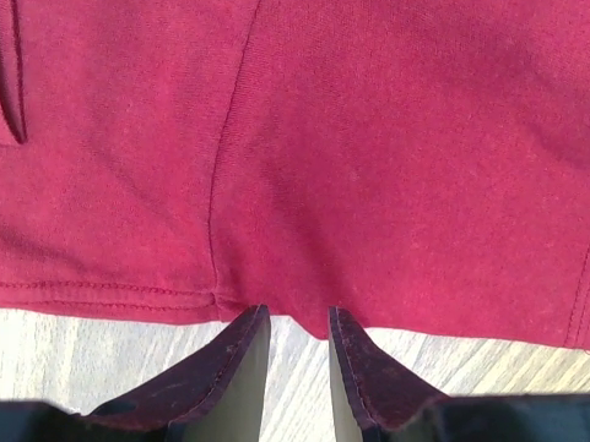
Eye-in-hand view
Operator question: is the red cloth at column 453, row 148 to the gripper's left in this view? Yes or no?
No
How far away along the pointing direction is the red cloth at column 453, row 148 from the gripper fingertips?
0.052 meters more.
